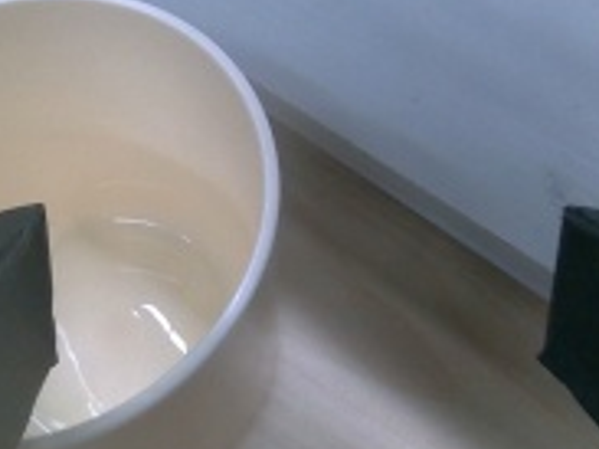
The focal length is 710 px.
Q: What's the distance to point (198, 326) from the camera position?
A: 0.193 metres.
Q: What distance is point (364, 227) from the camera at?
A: 0.208 metres.
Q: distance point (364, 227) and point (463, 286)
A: 0.032 metres.
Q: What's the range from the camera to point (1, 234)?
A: 0.086 metres.
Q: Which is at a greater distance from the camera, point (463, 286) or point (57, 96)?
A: Point (463, 286).
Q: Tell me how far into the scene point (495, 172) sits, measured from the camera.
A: 0.198 metres.
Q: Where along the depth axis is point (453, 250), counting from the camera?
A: 0.206 metres.
